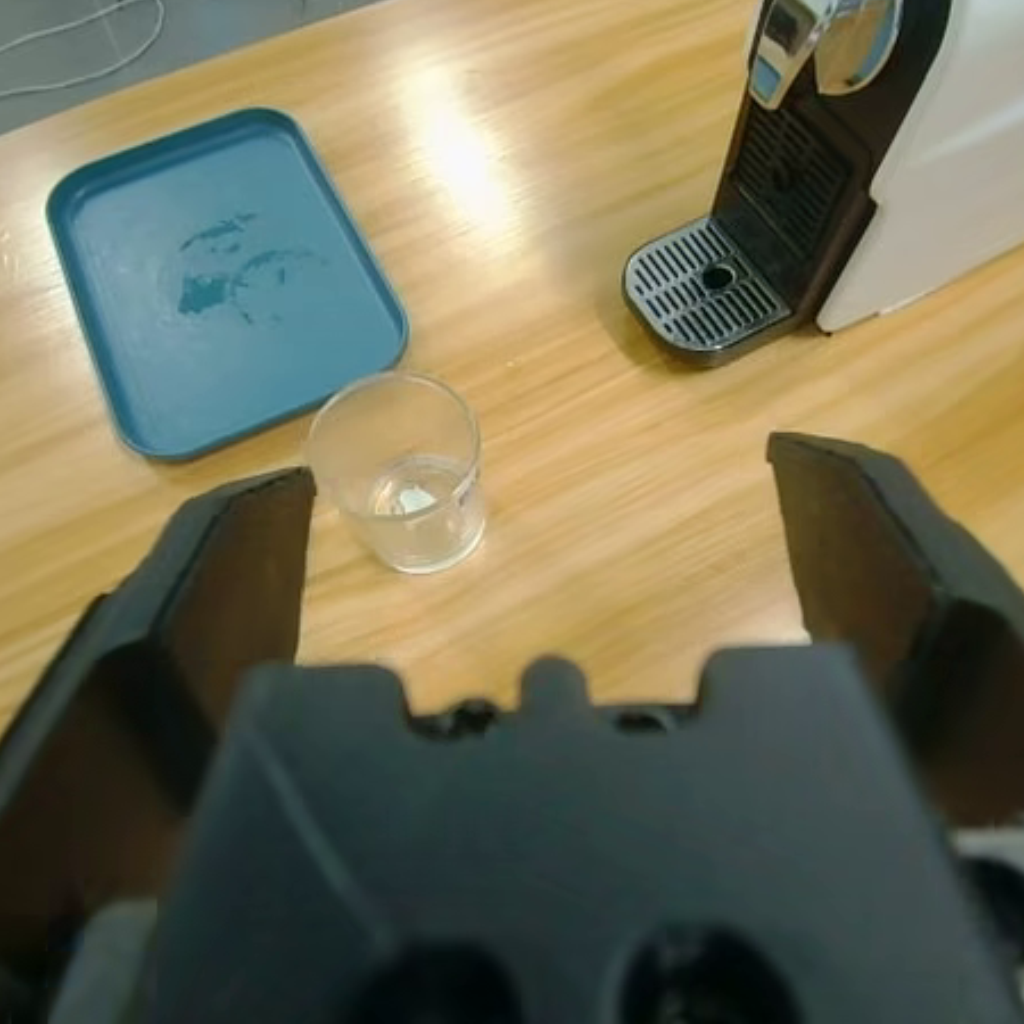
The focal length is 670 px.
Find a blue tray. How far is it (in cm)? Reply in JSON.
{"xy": [230, 290], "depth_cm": 41.5}
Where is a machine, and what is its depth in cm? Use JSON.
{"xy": [943, 78], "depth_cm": 24.9}
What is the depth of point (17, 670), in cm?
33.2
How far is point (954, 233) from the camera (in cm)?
36.1
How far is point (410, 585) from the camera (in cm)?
34.8
